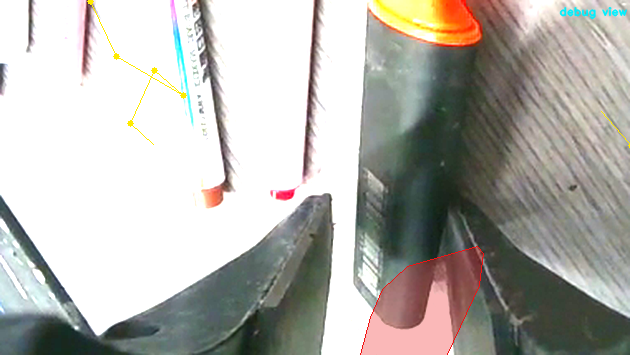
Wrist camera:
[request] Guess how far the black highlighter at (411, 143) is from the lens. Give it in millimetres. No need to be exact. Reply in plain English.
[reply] The range from the camera to the black highlighter at (411, 143) is 128 millimeters.
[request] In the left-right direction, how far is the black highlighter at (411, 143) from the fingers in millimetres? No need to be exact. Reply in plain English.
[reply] Lining my fingers up with the black highlighter at (411, 143) takes a sideways move of 5 millimeters right.
